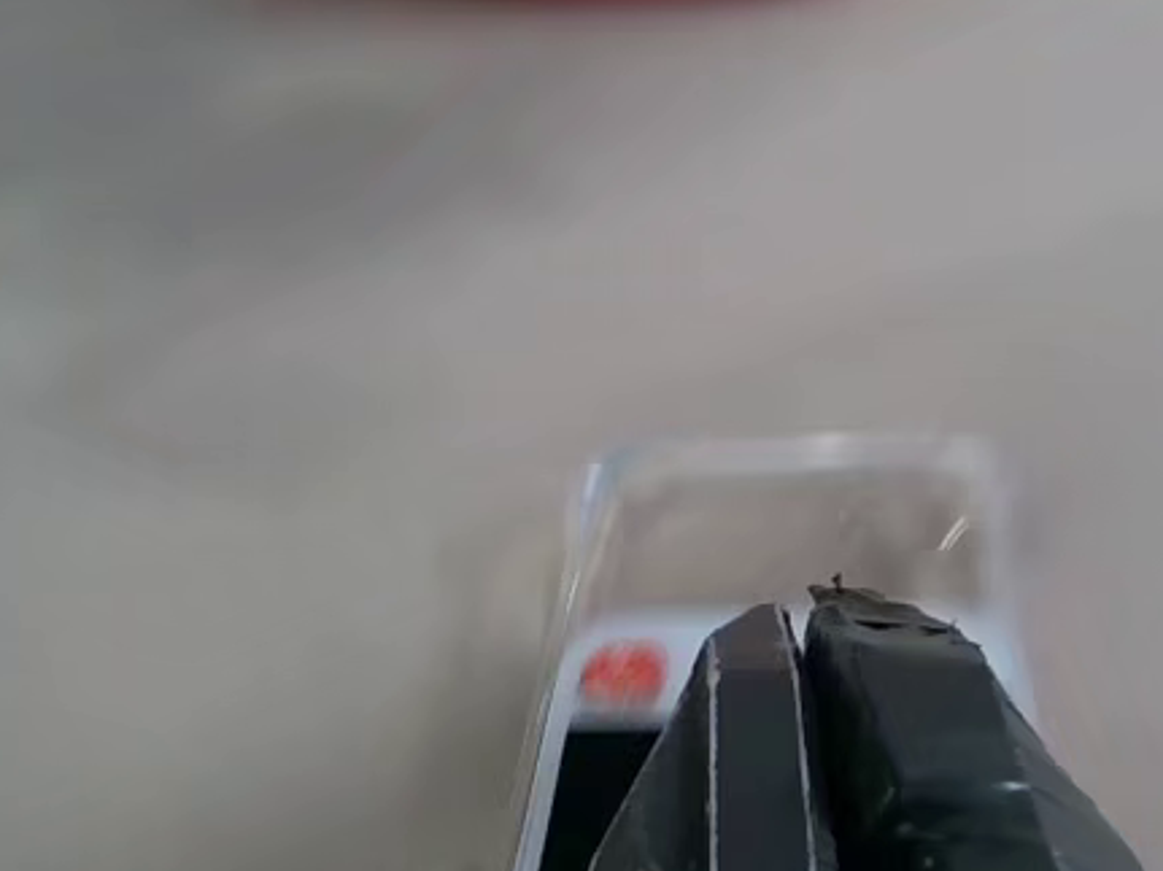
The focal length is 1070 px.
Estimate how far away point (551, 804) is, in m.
0.115
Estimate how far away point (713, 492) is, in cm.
14.7
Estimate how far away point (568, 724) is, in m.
0.121
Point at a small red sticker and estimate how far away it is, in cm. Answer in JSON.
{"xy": [621, 672], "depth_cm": 12.4}
